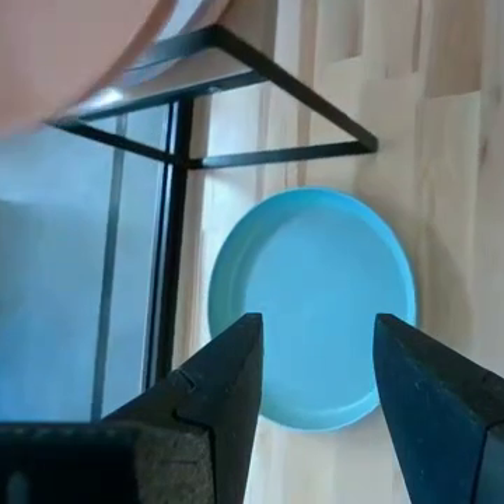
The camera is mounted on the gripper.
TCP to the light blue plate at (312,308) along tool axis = 9.1 in
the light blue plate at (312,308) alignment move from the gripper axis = right by 0.5 in, then down by 4.3 in
